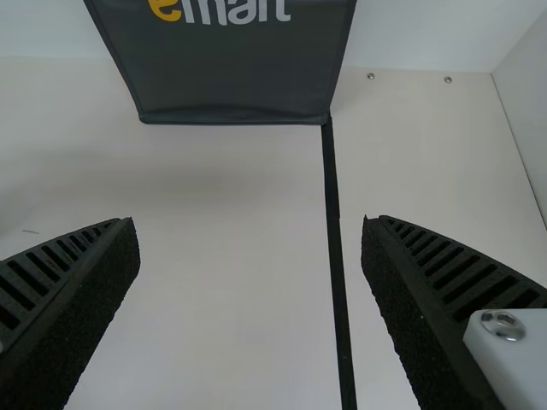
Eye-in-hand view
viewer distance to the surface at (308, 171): 50.2 cm.
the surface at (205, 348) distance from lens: 39.4 cm.
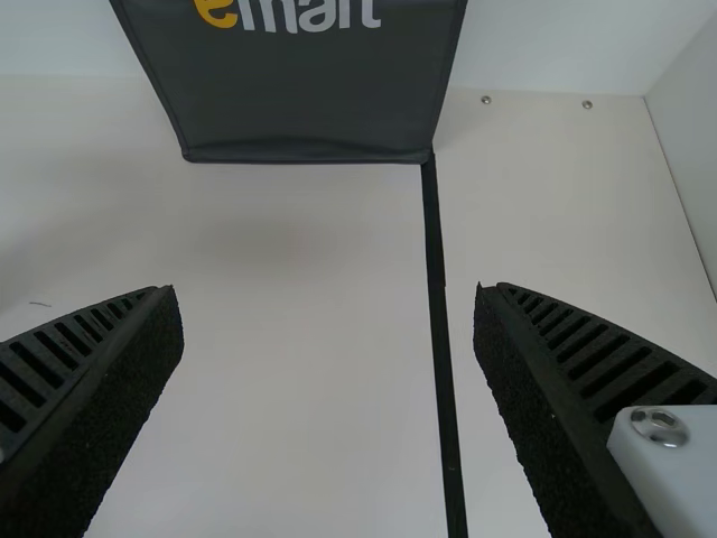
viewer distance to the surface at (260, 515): 37.4 cm.
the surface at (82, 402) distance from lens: 7.3 cm.
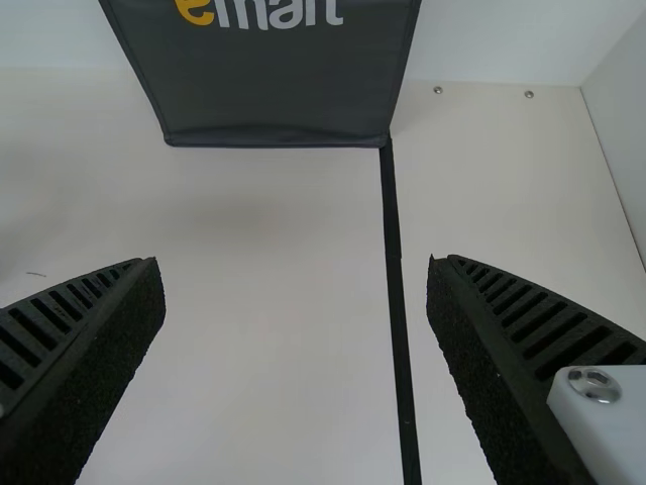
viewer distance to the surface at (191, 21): 35.8 cm.
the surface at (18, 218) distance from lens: 47.2 cm.
